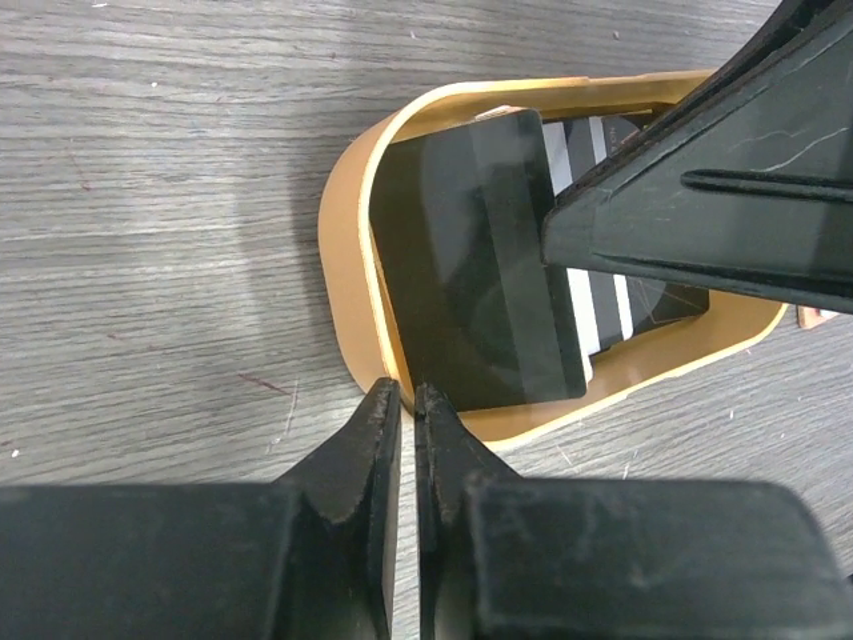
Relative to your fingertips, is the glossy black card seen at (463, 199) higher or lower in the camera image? Higher.
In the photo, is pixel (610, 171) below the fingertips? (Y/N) N.
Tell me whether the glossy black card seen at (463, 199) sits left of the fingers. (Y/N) N.
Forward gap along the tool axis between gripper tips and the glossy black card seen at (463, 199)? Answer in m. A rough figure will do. 0.04
